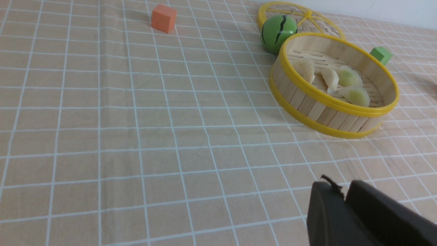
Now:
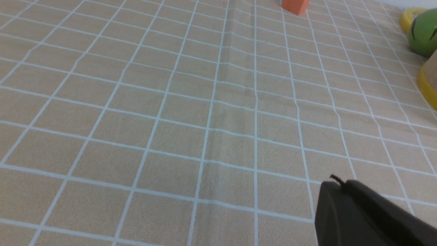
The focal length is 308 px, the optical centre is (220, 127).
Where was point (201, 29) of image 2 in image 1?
[77, 73]
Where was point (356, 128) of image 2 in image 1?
[222, 141]
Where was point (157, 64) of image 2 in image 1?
[40, 125]
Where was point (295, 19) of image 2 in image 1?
[166, 38]
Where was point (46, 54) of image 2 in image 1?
out of view
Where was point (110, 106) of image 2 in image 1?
[5, 183]
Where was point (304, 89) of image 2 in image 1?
[179, 115]
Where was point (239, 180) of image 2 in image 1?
[132, 218]
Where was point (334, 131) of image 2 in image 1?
[205, 150]
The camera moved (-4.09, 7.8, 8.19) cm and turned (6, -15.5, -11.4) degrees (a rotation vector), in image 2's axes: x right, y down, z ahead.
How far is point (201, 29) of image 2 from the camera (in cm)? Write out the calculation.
Match in image 1: (77, 73)
Lens distortion: small
Corrected for the turn = (77, 73) rotated by (-6, 15.5, 11.4) degrees = (179, 92)
Disparity in y = 92 − 29 = 63 px
Pixels from centre = 92 − 127 = -35 px
Depth = (focal length × move down − pixels from centre × move ahead) / disparity = (308 × 7.8 − (-35) × 8.19) / 63 = (2402.4 − (-286.65)) / 63 = 2689.05 / 63 = 42.7 cm
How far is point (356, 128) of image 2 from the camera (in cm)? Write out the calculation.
Match in image 1: (222, 141)
Lens distortion: small
Corrected for the turn = (222, 141) rotated by (-6, 15.5, 11.4) degrees = (301, 183)
Disparity in x = 301 − 356 = -55 px
Pixels from centre = 301 − 220 = 81 px
Depth = (focal length × move right − pixels from centre × move ahead) / disparity = (308 × (-4.09) − 81 × 8.19) / (-55) = (-1259.72 − 663.39) / (-55) = -1923.11 / (-55) = 35.0 cm
